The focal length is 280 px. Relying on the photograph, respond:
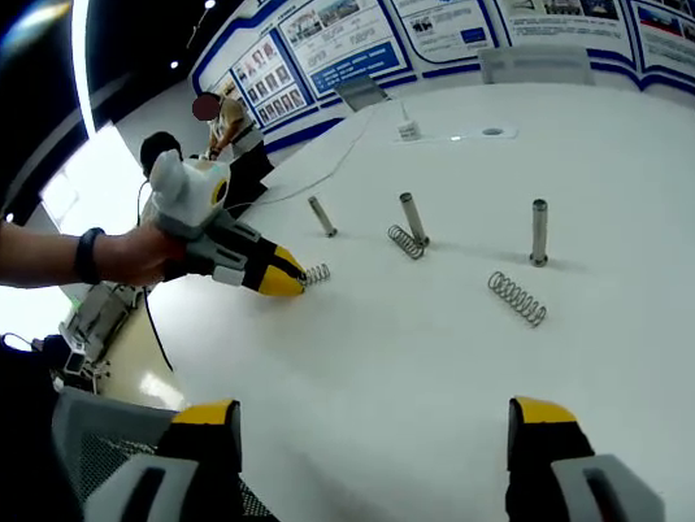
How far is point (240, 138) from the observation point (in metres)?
2.173

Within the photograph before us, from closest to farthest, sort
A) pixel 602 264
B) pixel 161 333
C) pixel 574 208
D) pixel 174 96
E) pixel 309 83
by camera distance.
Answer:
pixel 602 264 → pixel 574 208 → pixel 161 333 → pixel 309 83 → pixel 174 96

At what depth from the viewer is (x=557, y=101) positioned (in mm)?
437

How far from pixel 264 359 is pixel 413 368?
148 mm

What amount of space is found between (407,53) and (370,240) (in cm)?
224.7

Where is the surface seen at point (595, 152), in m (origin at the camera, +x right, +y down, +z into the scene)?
(0.351, -0.168, 0.249)

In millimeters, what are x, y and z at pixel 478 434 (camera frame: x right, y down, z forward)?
(74, 101, 122)

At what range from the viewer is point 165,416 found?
0.670ft

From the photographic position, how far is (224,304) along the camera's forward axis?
0.361 metres

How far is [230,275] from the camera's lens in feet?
0.817

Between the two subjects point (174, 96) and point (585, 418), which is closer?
point (585, 418)

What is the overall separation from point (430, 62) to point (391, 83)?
43.1 centimetres

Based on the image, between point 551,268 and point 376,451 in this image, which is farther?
point 551,268

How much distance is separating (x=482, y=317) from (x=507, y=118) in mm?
482

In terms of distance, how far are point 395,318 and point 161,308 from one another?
1.711 feet

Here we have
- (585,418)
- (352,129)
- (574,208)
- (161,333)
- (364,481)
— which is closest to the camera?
(585,418)

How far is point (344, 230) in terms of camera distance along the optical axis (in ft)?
1.158

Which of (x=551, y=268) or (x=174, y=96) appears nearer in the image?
(x=551, y=268)

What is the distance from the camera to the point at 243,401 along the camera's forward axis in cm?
21.8

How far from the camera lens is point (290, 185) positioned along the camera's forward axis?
62.9cm

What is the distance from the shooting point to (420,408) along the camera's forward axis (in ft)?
0.499

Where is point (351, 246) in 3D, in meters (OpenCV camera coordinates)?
(0.004, -0.018, 0.322)

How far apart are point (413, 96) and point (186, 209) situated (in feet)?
3.419
